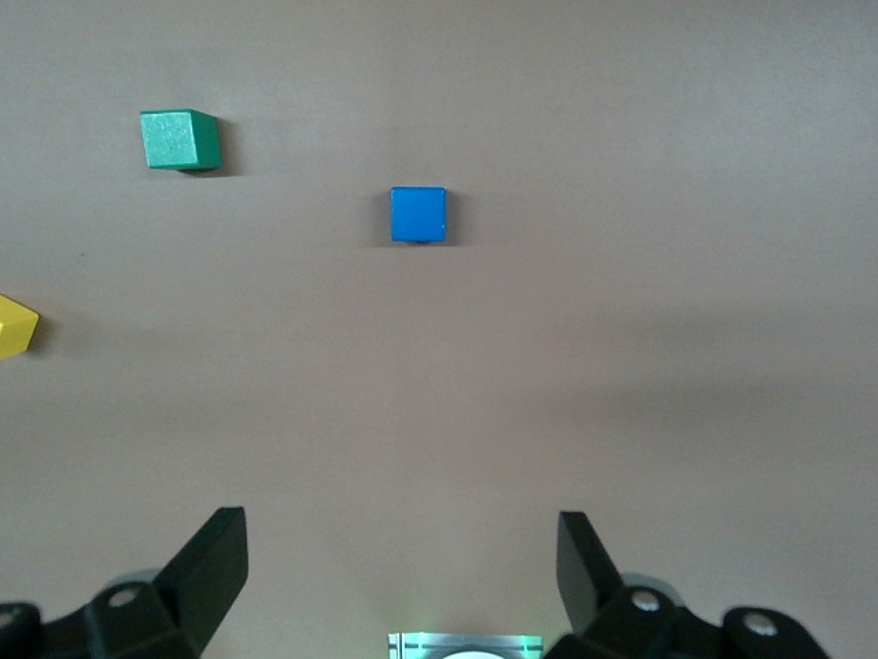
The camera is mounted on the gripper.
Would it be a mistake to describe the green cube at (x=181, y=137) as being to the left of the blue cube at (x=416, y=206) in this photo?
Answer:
no
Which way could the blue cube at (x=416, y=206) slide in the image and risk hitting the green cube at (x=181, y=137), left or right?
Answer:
left
